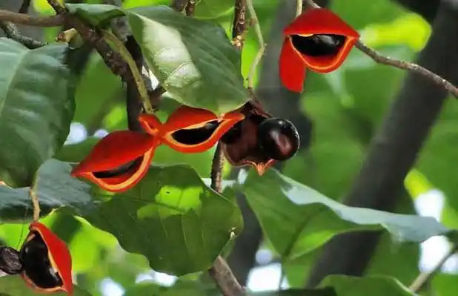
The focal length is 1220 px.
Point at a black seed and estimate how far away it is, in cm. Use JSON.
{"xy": [38, 263], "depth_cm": 51.5}
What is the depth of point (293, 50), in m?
0.537
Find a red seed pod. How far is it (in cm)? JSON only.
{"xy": [190, 128], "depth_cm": 49.7}
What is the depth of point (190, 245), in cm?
63.6
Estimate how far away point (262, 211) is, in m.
0.754
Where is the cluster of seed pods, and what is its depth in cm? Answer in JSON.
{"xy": [190, 138], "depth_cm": 50.2}
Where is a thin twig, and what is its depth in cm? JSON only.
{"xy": [133, 70], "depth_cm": 49.9}
